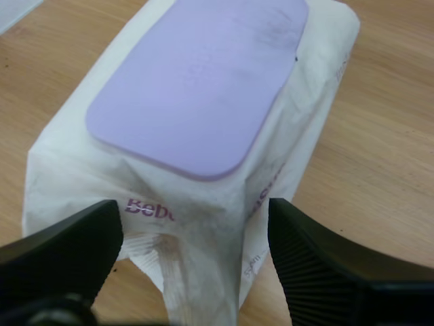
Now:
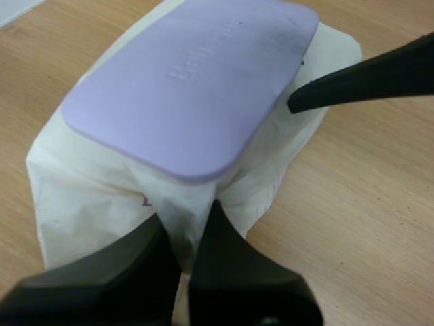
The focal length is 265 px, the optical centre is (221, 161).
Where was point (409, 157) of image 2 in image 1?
[412, 123]
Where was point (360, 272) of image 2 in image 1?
[360, 238]
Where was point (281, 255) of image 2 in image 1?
hidden
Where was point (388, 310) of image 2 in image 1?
hidden
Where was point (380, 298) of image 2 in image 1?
hidden
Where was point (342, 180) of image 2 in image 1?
[342, 150]
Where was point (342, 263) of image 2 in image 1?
[342, 231]
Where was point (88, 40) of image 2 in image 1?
[88, 34]
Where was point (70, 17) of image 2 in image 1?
[69, 13]
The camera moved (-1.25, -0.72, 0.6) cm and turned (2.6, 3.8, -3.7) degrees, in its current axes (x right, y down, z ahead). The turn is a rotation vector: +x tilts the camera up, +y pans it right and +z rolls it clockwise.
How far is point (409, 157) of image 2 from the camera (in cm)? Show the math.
Same point in image 1: (412, 123)
Lens distortion: small
Without the rotation = (412, 123) rotated by (-2.6, -3.8, 3.7) degrees = (387, 148)
Shift in x = 387 - 409 = -22 px
Pixels from centre = 387 - 221 = 166 px
Depth = (focal length * move right - pixels from centre * move ahead) / shift = (265 * (-1.25) - 166 * 0.6) / (-22) = (-331.25 - 99.6) / (-22) = -430.85 / (-22) = 19.6 cm
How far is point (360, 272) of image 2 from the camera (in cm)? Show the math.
Same point in image 1: (360, 238)
Lens distortion: small
Without the rotation = (360, 238) rotated by (-2.6, -3.8, 3.7) degrees = (335, 257)
Shift in x = 335 - 360 = -25 px
Pixels from centre = 335 - 221 = 114 px
Depth = (focal length * move right - pixels from centre * move ahead) / shift = (265 * (-1.25) - 114 * 0.6) / (-25) = (-331.25 - 68.4) / (-25) = -399.65 / (-25) = 16.0 cm
